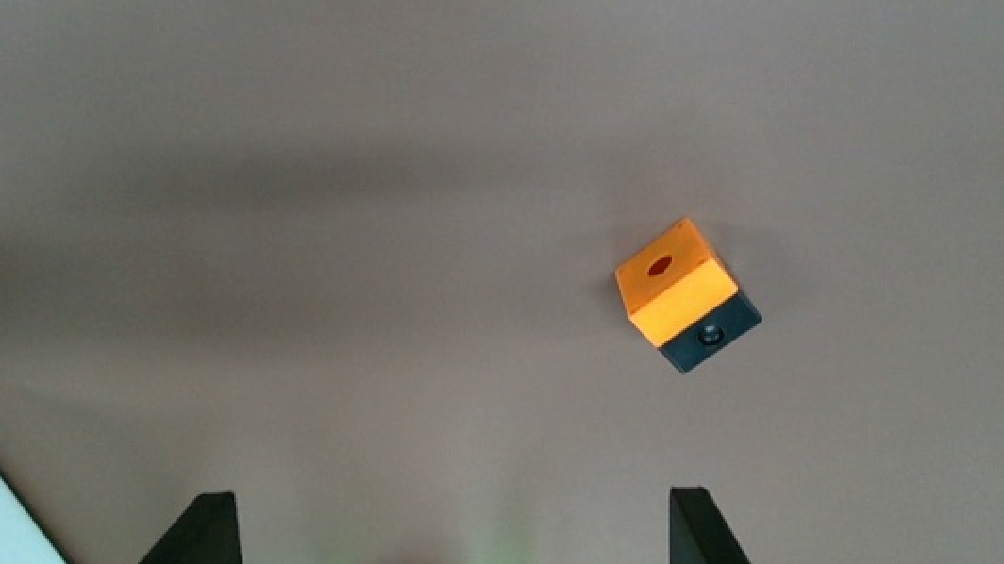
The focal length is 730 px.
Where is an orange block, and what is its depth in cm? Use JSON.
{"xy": [676, 278], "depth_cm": 50.7}
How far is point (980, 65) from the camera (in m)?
0.509
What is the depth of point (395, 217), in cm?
55.9
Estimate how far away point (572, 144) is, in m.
0.534
